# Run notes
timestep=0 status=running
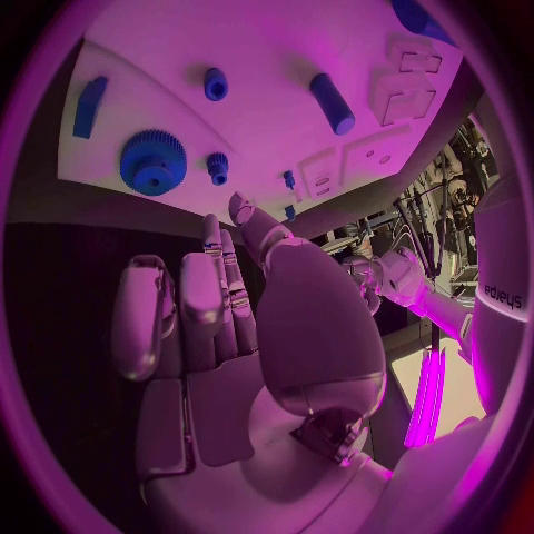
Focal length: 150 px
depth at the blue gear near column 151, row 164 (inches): 3.5
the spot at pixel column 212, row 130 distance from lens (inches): 4.0
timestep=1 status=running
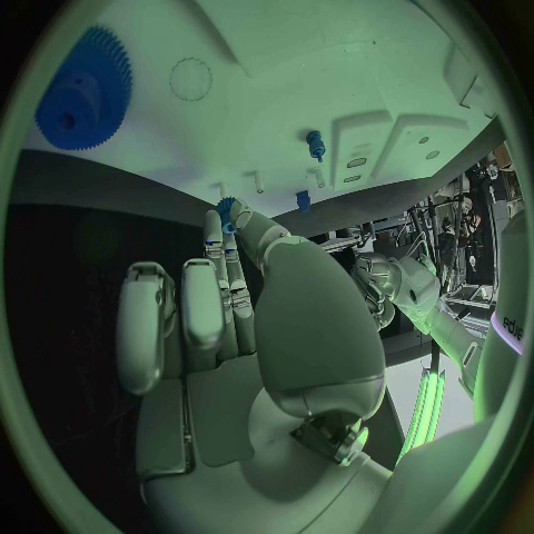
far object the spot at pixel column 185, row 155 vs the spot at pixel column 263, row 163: spot at pixel column 263, row 163
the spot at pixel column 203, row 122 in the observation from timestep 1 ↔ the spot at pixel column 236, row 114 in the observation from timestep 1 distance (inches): 0.9
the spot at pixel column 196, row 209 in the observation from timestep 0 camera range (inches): 8.0
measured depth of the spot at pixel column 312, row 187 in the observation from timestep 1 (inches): 8.0
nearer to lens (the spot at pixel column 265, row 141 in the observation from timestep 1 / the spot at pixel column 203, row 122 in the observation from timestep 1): spot at pixel column 203, row 122 in the observation from timestep 1
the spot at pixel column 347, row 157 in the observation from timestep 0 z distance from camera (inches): 6.6
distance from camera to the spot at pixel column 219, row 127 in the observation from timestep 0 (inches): 3.9
